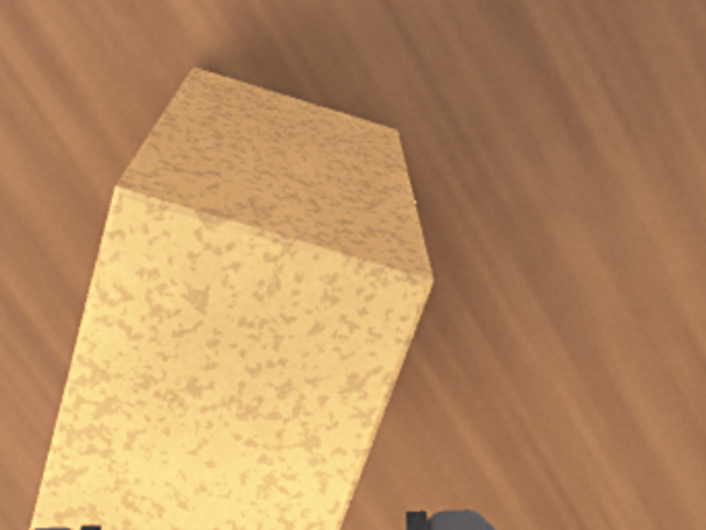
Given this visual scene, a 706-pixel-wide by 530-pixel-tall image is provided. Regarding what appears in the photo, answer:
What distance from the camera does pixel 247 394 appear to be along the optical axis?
0.14 meters

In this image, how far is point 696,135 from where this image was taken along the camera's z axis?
0.684 feet

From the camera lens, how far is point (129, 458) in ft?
0.46

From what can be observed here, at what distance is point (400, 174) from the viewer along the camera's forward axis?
0.17 metres

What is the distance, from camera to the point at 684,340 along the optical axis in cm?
22.3

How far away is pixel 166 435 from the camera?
0.14 metres

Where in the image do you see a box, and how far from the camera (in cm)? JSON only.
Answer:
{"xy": [232, 377], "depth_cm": 13.6}

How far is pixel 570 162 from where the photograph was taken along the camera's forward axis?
210 mm

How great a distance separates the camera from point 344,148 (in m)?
0.18

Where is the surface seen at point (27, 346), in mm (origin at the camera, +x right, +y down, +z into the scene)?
(-67, 17, 221)
